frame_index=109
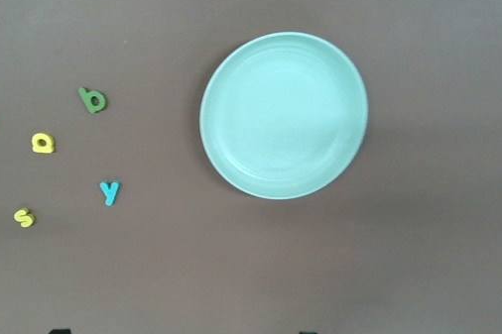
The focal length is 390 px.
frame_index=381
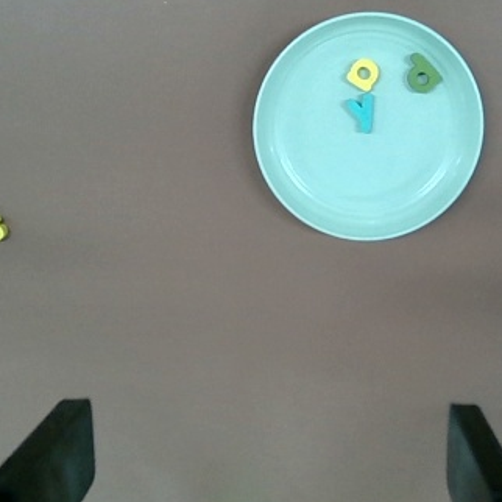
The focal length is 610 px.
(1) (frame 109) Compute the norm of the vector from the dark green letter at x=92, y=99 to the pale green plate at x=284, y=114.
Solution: About 0.236 metres.
